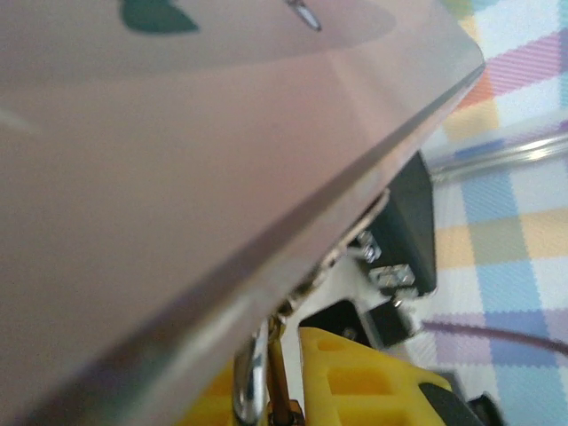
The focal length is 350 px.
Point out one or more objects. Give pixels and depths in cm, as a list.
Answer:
- padlock (251, 377): 6.6 cm

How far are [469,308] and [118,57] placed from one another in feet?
2.36

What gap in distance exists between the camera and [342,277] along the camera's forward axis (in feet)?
1.16

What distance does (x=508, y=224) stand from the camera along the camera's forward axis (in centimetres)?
65.6

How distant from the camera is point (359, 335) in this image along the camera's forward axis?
18.9cm

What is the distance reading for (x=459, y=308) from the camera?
65.1cm

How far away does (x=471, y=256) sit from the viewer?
67.3 cm

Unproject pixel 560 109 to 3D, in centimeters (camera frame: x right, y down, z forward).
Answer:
(48.3, -17.9, 59.1)

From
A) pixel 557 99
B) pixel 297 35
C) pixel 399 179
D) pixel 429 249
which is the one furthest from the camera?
pixel 557 99

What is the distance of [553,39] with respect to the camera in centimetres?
47.2

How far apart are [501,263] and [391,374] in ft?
2.28

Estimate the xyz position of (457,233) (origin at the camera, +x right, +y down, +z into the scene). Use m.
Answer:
(0.363, 0.040, 0.704)

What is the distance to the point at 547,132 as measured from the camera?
640 mm

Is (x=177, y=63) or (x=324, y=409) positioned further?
(x=177, y=63)

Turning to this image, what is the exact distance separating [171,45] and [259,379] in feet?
0.24

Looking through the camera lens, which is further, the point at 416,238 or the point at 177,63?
the point at 416,238

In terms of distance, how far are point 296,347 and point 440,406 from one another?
0.22 meters

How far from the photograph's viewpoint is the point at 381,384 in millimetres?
68
